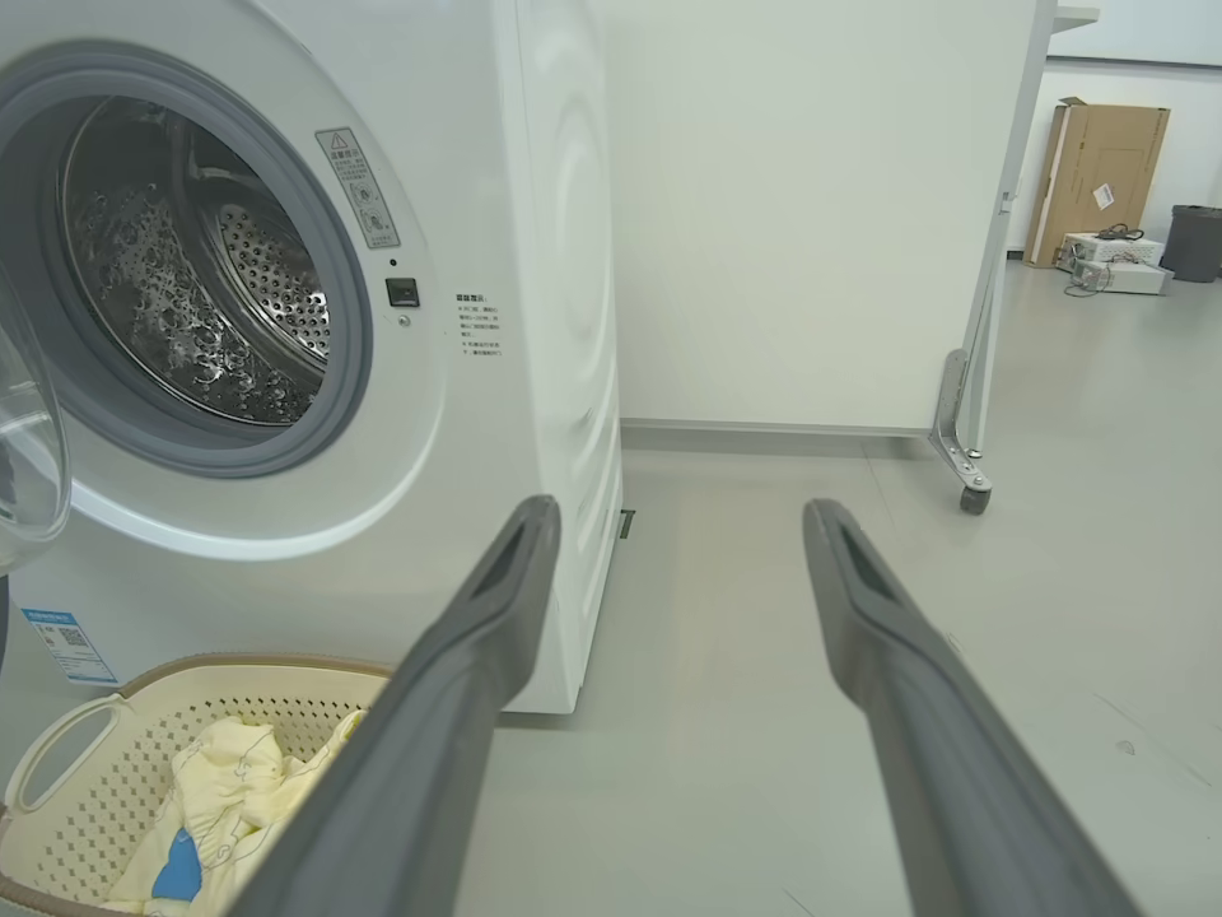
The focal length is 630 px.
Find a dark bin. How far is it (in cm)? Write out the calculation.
Pixel: (1202, 224)
Edge pixels: (1193, 280), (1210, 207)
Apparent size = √((1210 - 1193)² + (280 - 207)²) = 75 px
Actual size ≈ 28.0 cm
Depth = focal length · actual size / apparent size = 630 · 28.0 / 75 = 235.2 cm
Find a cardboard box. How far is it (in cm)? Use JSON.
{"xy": [1106, 138], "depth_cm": 251.2}
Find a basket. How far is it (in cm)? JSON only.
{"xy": [54, 842], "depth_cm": 45.6}
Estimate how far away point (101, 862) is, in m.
0.492
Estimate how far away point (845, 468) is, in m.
1.218
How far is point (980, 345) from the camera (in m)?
1.089
